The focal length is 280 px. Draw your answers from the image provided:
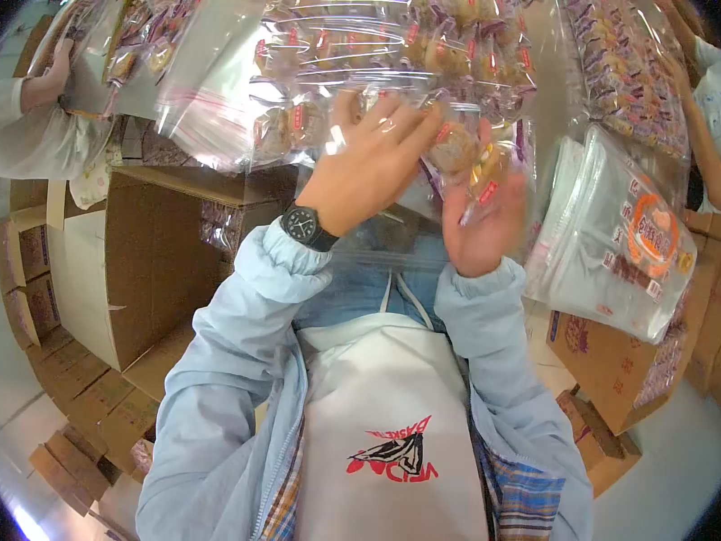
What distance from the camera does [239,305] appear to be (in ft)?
0.846

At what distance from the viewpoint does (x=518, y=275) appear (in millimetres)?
261

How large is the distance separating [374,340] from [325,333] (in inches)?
4.33

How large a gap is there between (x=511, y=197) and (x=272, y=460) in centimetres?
29.7

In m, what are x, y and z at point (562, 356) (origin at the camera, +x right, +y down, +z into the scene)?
(0.831, 0.356, 0.878)

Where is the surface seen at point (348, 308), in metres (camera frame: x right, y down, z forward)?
(-0.019, 0.060, 0.431)

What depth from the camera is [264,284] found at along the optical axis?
0.809 feet

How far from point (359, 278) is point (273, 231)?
0.222 meters

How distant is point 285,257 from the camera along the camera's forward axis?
0.243 meters

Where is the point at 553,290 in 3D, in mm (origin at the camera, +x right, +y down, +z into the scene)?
(264, 28, 313)

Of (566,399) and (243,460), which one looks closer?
(243,460)

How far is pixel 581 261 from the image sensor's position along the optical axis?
293 millimetres

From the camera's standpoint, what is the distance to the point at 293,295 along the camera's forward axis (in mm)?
258

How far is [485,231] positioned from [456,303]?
3.36 inches

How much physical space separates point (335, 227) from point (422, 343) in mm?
217

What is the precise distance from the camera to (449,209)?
10.99 inches

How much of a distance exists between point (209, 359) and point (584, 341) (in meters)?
1.098

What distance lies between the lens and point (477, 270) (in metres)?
0.252

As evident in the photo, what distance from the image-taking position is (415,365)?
33.8 centimetres
